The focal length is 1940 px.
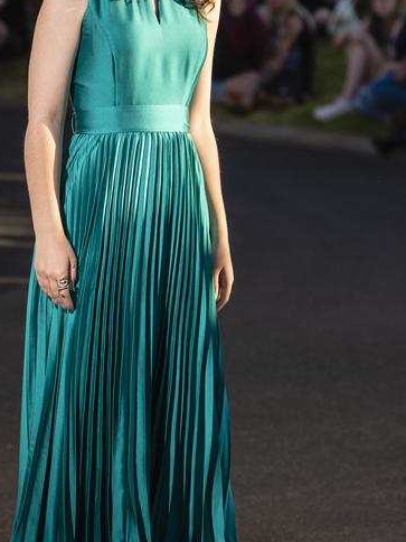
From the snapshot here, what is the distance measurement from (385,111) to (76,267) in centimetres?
1292

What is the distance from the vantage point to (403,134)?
16274 mm

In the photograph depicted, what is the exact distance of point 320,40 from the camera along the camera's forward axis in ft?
70.6

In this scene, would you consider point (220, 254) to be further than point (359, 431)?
No

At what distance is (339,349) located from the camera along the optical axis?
8.62 m

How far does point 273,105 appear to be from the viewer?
62.0 ft

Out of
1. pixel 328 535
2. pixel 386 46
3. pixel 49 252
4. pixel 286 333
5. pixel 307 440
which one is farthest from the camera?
pixel 386 46

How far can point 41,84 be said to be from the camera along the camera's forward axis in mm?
4491

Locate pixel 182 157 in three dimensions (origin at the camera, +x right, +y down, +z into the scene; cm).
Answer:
(-5, -27, 467)

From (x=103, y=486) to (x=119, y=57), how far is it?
1.01 m

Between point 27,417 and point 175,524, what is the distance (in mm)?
439

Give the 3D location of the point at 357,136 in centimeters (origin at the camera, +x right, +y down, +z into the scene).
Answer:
(138, -120, 1735)

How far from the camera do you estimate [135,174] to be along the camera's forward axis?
461cm

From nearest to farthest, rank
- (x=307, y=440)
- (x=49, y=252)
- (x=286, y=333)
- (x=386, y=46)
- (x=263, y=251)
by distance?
(x=49, y=252)
(x=307, y=440)
(x=286, y=333)
(x=263, y=251)
(x=386, y=46)

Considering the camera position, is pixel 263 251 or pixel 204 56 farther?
pixel 263 251

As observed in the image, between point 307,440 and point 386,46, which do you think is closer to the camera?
point 307,440

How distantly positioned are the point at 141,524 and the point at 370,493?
1899 millimetres

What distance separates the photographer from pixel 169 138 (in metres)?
4.66

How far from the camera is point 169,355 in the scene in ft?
15.2

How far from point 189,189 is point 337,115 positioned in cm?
1345

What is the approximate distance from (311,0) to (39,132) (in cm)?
1725

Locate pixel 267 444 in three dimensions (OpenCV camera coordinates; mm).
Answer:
(233, 621, 6979)

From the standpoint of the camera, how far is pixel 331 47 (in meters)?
21.0
